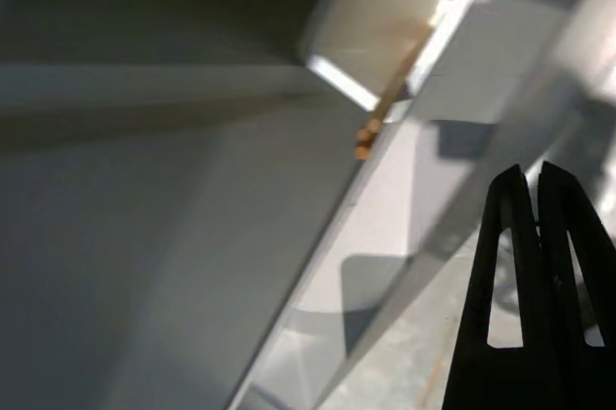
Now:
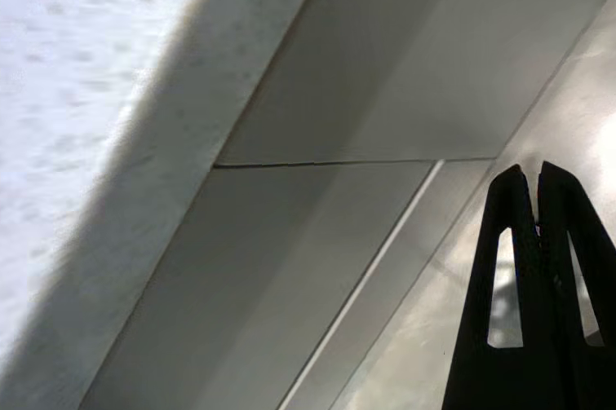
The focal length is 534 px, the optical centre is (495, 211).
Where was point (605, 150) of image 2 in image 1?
[615, 72]
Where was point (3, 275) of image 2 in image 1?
out of view
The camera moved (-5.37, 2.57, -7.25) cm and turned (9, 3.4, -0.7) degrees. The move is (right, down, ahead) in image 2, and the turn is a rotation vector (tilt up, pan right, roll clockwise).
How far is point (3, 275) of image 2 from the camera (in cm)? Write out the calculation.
Same point in image 1: out of view, so can't triangulate
Estimated depth ≈ 16.8 cm
